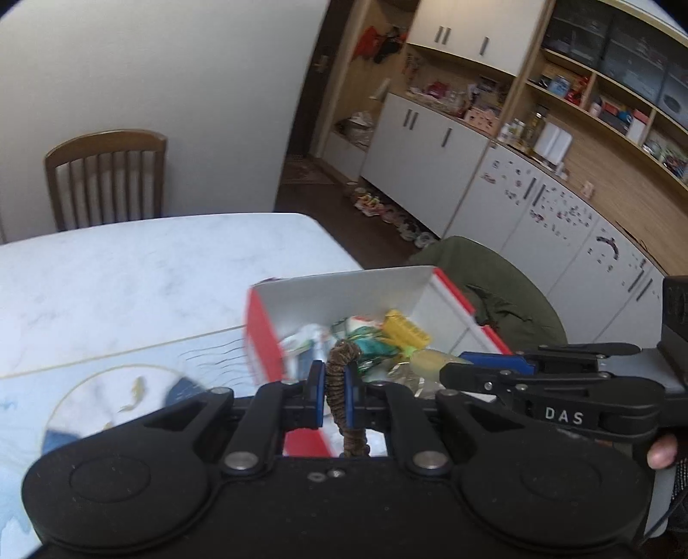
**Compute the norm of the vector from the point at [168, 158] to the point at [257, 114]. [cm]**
roughly 39.7 cm

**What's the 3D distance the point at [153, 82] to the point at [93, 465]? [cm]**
roughly 123.2 cm

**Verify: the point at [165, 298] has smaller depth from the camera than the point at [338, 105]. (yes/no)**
yes

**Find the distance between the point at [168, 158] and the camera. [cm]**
roughly 103.4 cm

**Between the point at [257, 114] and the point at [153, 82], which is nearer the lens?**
the point at [153, 82]

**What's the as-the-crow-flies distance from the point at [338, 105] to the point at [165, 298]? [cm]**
roughly 297.5 cm

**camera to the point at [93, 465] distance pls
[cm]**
roughly 4.5 cm

